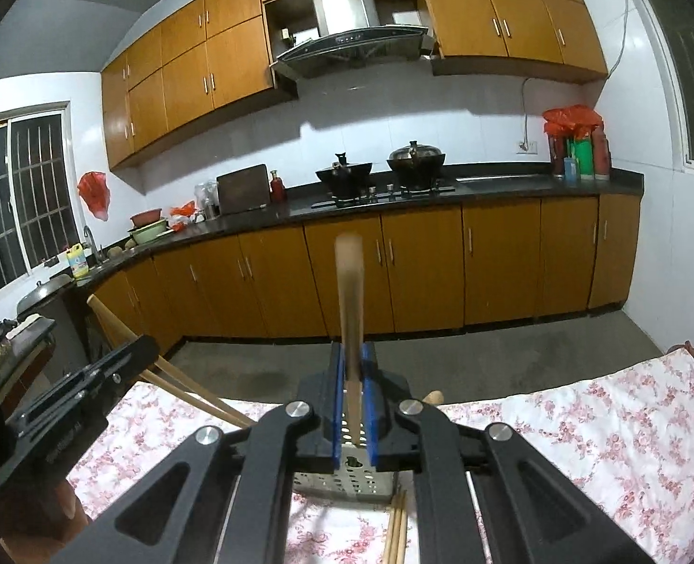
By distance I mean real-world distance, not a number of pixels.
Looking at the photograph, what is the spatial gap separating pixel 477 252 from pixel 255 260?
1.148m

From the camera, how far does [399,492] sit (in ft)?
0.909

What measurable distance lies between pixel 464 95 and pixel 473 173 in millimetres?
523

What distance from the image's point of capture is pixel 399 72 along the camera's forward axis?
1473 millimetres

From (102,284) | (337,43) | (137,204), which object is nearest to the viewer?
(337,43)

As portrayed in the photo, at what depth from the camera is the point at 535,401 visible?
1.140 feet

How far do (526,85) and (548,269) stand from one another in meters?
1.240

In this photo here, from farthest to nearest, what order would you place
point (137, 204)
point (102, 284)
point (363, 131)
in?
1. point (137, 204)
2. point (363, 131)
3. point (102, 284)

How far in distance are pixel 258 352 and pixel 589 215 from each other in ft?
6.741

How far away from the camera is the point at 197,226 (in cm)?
182.8

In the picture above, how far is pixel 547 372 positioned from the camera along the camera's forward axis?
1.076 meters

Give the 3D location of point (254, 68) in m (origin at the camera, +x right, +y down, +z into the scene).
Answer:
(-0.529, -1.207, 1.263)

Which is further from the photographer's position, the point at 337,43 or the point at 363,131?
the point at 363,131

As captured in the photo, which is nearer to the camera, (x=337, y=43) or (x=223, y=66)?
(x=337, y=43)

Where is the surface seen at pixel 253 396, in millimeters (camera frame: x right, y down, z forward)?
(-476, 581, 1349)

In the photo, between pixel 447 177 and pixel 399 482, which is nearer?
pixel 399 482

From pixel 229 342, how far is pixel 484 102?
92.32 inches

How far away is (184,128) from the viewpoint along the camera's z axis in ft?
5.130

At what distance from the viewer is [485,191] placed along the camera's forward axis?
1208mm

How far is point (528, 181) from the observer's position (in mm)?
1312

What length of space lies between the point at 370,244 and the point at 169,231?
5.415ft

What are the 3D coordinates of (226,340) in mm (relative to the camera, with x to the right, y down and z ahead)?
(-845, 411, 1897)

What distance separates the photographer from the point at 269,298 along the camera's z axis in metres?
1.615
